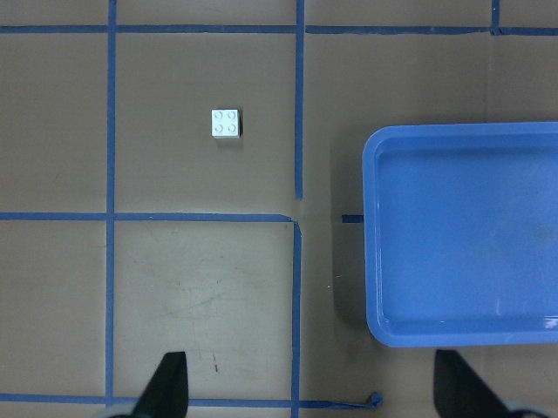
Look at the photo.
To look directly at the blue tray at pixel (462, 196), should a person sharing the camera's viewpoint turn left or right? Right
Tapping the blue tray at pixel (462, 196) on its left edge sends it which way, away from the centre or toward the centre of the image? Away from the centre
